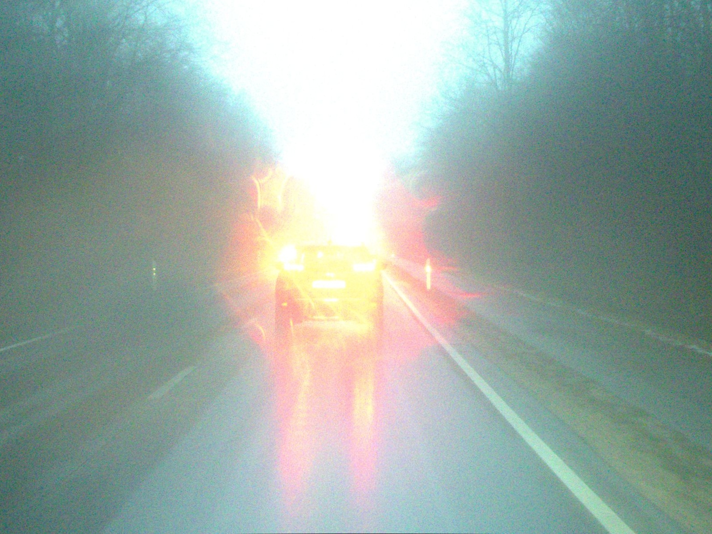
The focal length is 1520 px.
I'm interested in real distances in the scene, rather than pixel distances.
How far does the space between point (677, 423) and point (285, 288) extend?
10.6 metres

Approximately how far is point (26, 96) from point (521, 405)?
181ft

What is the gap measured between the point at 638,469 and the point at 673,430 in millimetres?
2404

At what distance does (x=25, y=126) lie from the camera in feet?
217

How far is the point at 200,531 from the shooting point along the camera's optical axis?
7.77 meters

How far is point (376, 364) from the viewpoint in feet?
76.6

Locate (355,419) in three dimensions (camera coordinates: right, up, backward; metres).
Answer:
(0.00, -2.32, -23.39)

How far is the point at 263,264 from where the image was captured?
2347 centimetres

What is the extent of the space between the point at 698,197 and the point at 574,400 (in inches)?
1181

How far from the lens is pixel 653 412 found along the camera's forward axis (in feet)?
46.4

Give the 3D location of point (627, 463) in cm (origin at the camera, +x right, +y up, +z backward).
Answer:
(201, -145, -1129)

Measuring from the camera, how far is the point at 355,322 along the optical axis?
77.0 ft

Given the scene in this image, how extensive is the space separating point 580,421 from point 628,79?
1334 inches

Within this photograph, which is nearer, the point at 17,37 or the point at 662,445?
the point at 662,445

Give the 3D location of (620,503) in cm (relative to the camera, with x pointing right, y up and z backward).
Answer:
(151, -134, -869)

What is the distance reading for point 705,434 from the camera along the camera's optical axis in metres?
12.4

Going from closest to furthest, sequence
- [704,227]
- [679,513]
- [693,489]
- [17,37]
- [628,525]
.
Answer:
[628,525]
[679,513]
[693,489]
[704,227]
[17,37]

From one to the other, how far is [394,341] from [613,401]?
27.5ft

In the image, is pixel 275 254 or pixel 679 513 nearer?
pixel 679 513

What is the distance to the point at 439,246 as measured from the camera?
1945 inches

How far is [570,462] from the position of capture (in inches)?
427

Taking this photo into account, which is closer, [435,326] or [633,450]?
[633,450]

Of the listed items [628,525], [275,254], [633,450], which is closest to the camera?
[628,525]
